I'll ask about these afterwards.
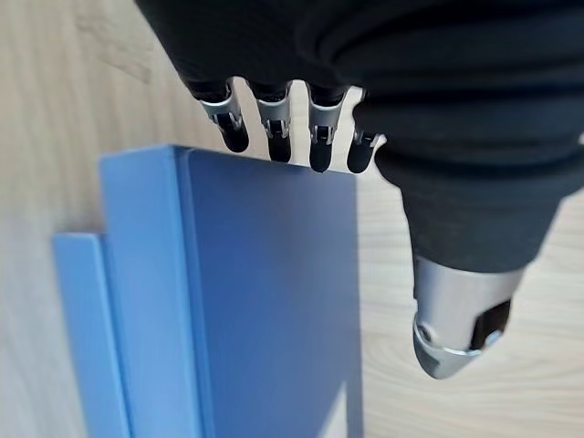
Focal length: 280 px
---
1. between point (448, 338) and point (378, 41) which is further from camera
point (448, 338)
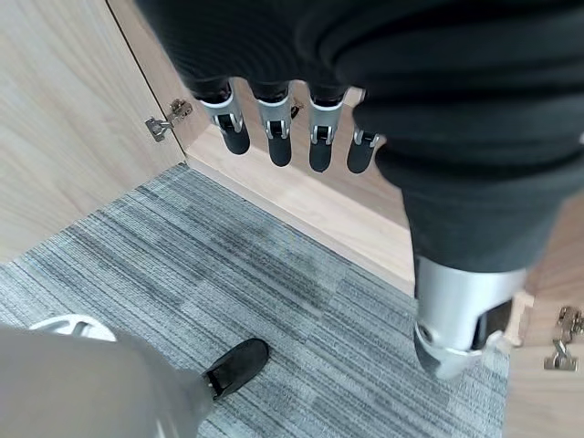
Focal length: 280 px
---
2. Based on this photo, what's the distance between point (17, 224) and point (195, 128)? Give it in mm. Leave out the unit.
366
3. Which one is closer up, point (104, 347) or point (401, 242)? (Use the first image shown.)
point (104, 347)
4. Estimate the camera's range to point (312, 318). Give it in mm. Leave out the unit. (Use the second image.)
559
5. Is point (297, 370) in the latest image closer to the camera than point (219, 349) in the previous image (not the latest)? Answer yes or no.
No
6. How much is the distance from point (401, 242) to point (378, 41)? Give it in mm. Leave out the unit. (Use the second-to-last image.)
265
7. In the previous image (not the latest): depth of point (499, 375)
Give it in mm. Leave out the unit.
287
